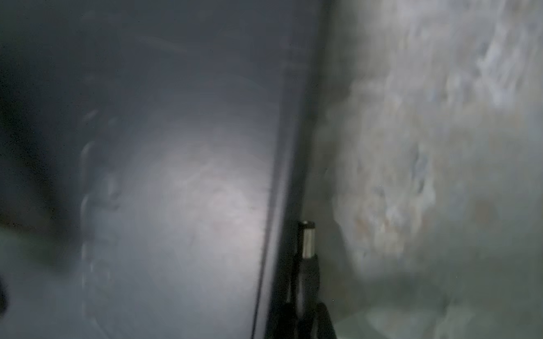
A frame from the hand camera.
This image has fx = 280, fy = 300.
- range to pixel (247, 17): 2.8 in
- depth of pixel (461, 128): 2.8 in
- depth to pixel (413, 5): 2.7 in
- pixel (120, 80) depth value: 3.4 in
- pixel (74, 52) depth value: 3.6 in
- distance pixel (120, 80) to pixel (112, 31): 0.5 in
